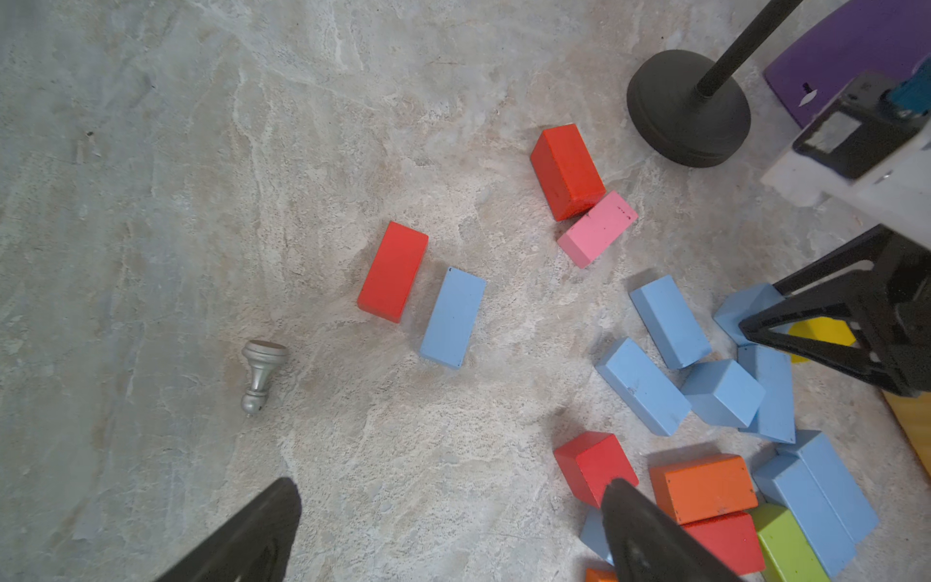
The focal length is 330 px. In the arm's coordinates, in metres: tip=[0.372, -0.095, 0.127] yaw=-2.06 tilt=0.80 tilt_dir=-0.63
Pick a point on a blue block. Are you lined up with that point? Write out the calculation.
Blue block: pixel (674, 328)
Where the gripper would land if lowered vertically: (427, 451)
Gap right in the picture: about 0.168 m
Gap up in the picture: about 0.072 m
Picture right, in the arm's axes = (cos(yaw), sin(yaw)) = (cos(-2.06), sin(-2.06)) = (-0.470, -0.883)
Picture up, in the arm's axes = (-sin(yaw), cos(yaw)) = (0.883, -0.470)
Move = gap right * picture right + gap up * picture up = 0.168 * (-0.470, -0.883) + 0.072 * (0.883, -0.470) = (-0.015, -0.182) m
Target = tip + move = (0.372, -0.095) + (-0.015, -0.182) = (0.357, -0.277) m
Distance to move = sqrt((-0.015)^2 + (-0.182)^2) = 0.183 m
Lined up (within 0.02 m)? 0.183 >= 0.02, so no
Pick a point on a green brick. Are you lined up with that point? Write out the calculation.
Green brick: pixel (793, 564)
Where the gripper would land if lowered vertically: (427, 451)
Gap right in the picture: about 0.221 m
Gap up in the picture: about -0.061 m
Picture right, in the arm's axes = (cos(yaw), sin(yaw)) = (cos(-2.06), sin(-2.06)) = (-0.470, -0.883)
Picture up, in the arm's axes = (-sin(yaw), cos(yaw)) = (0.883, -0.470)
Move = gap right * picture right + gap up * picture up = 0.221 * (-0.470, -0.883) + (-0.061) * (0.883, -0.470) = (-0.158, -0.166) m
Target = tip + move = (0.372, -0.095) + (-0.158, -0.166) = (0.214, -0.261) m
Distance to move = sqrt((-0.158)^2 + (-0.166)^2) = 0.229 m
Lined up (within 0.02 m)? 0.229 >= 0.02, so no
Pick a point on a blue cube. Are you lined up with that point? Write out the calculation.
Blue cube: pixel (722, 391)
Where the gripper would land if lowered vertically: (427, 451)
Gap right in the picture: about 0.182 m
Gap up in the picture: about 0.032 m
Picture right, in the arm's axes = (cos(yaw), sin(yaw)) = (cos(-2.06), sin(-2.06)) = (-0.470, -0.883)
Picture up, in the arm's axes = (-sin(yaw), cos(yaw)) = (0.883, -0.470)
Move = gap right * picture right + gap up * picture up = 0.182 * (-0.470, -0.883) + 0.032 * (0.883, -0.470) = (-0.057, -0.176) m
Target = tip + move = (0.372, -0.095) + (-0.057, -0.176) = (0.315, -0.271) m
Distance to move = sqrt((-0.057)^2 + (-0.176)^2) = 0.185 m
Lined up (within 0.02 m)? 0.185 >= 0.02, so no
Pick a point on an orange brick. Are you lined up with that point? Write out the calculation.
Orange brick: pixel (706, 488)
Where the gripper would land if lowered vertically: (427, 451)
Gap right in the picture: about 0.171 m
Gap up in the picture: about -0.021 m
Picture right, in the arm's axes = (cos(yaw), sin(yaw)) = (cos(-2.06), sin(-2.06)) = (-0.470, -0.883)
Picture up, in the arm's axes = (-sin(yaw), cos(yaw)) = (0.883, -0.470)
Move = gap right * picture right + gap up * picture up = 0.171 * (-0.470, -0.883) + (-0.021) * (0.883, -0.470) = (-0.099, -0.141) m
Target = tip + move = (0.372, -0.095) + (-0.099, -0.141) = (0.273, -0.236) m
Distance to move = sqrt((-0.099)^2 + (-0.141)^2) = 0.172 m
Lined up (within 0.02 m)? 0.172 >= 0.02, so no
